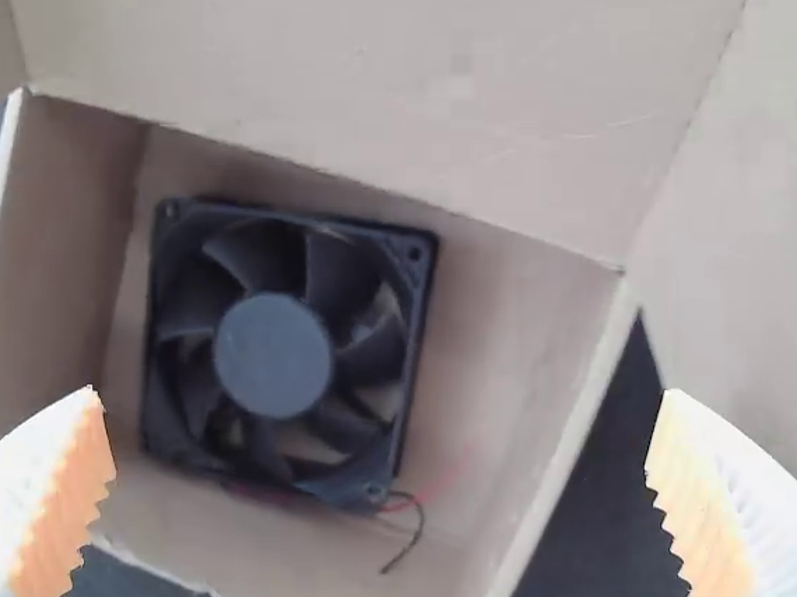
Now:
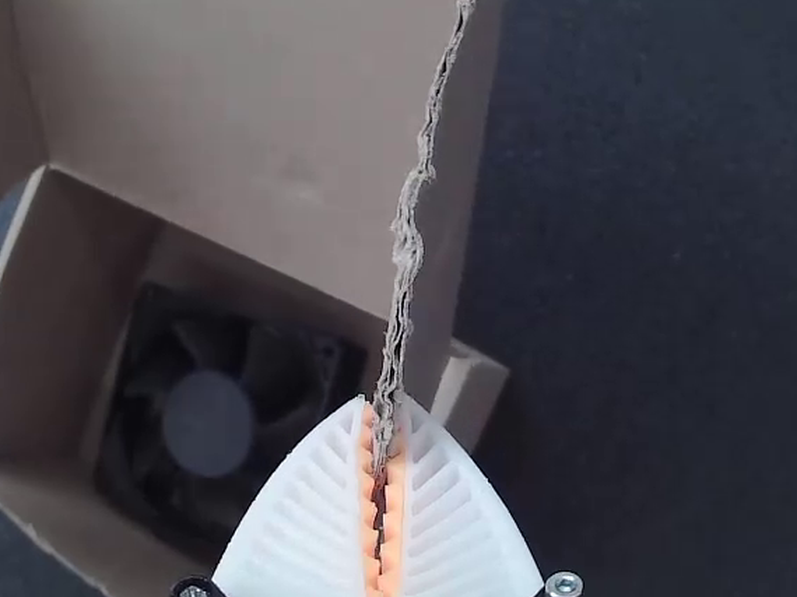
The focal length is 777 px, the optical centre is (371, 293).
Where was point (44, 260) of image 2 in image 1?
[36, 211]
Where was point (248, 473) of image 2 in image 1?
[330, 401]
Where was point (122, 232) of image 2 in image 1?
[116, 144]
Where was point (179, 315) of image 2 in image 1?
[213, 233]
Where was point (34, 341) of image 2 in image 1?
[41, 308]
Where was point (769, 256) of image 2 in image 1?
out of view
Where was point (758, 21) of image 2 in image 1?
out of view
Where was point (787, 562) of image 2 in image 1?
out of view
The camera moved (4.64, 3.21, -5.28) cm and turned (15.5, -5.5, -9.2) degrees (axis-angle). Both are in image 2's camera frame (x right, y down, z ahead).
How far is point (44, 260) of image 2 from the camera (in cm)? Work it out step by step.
Same point in image 1: (36, 211)
Lens distortion: too large to triangulate
Depth by eye ≈ 27.1 cm
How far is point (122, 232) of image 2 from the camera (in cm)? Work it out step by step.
Same point in image 1: (116, 144)
Lens distortion: too large to triangulate
Depth by eye ≈ 31.1 cm
